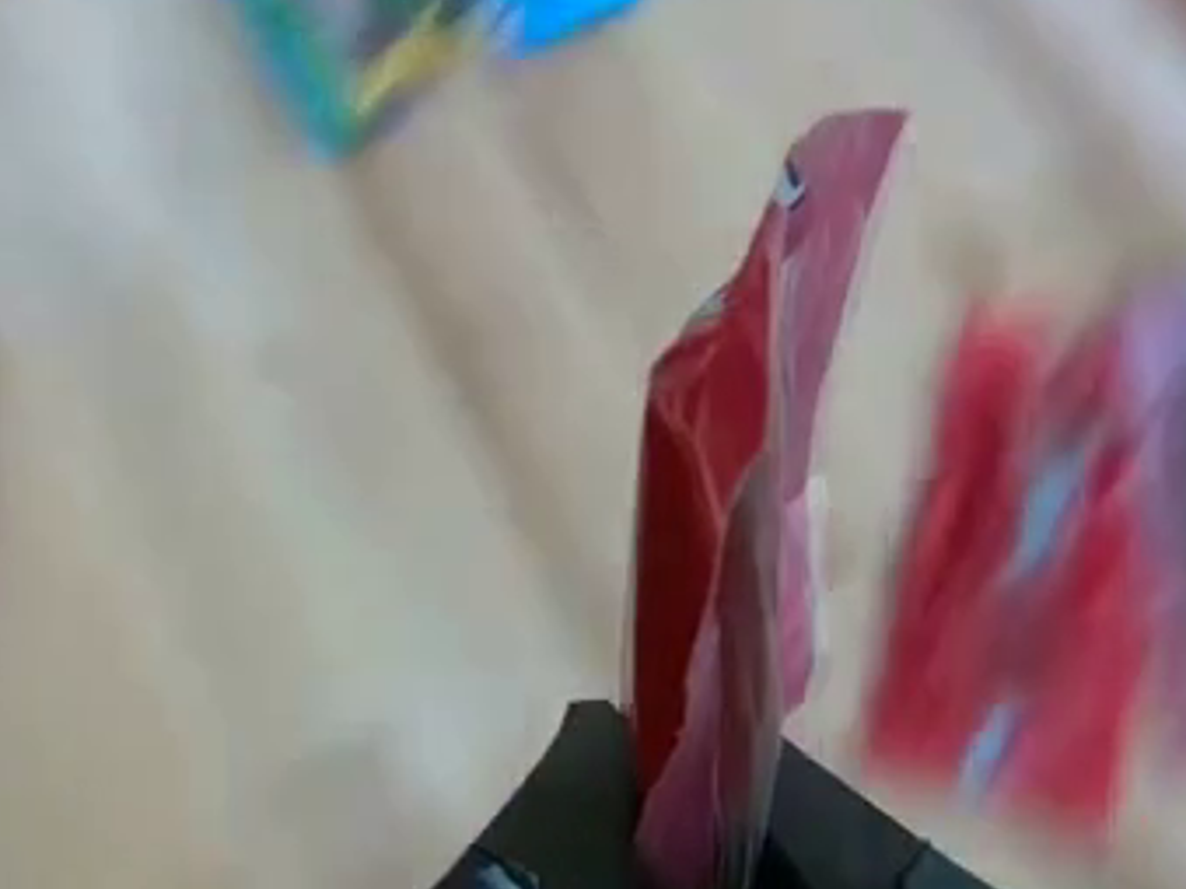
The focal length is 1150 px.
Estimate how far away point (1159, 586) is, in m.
0.253
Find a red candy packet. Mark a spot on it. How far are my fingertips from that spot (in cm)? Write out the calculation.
Where the fingertips would meet: pixel (687, 767), depth ~ 10.9 cm
Red candy packet: pixel (1012, 663), depth ~ 24.6 cm
Forward = object depth - fingertip depth = 24.6 - 10.9 = 13.7 cm
Right of the fingertips ~ 8.4 cm
Down from the fingertips ~ 0.1 cm
Distance = sqrt(forward**2 + right**2 + down**2) = sqrt(13.7**2 + 8.4**2 + 0.1**2) = 16.1 cm
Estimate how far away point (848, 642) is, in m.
0.253
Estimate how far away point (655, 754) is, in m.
0.083
